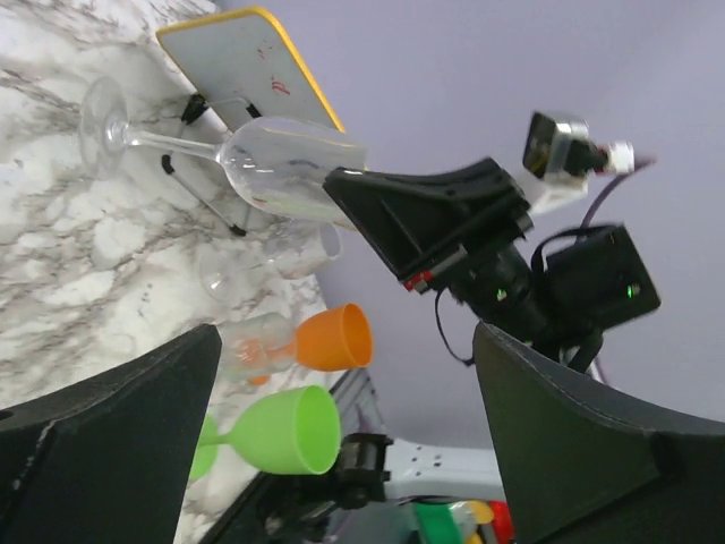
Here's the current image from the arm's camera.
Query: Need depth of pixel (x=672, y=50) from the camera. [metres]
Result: 0.601 metres
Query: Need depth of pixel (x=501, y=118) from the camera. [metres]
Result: 0.711 metres
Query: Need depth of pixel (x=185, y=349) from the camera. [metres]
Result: 0.121 metres
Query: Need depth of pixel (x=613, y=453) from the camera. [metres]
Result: 0.067 metres
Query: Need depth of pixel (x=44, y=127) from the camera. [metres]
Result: 0.432 metres
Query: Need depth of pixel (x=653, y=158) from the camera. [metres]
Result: 0.642 metres
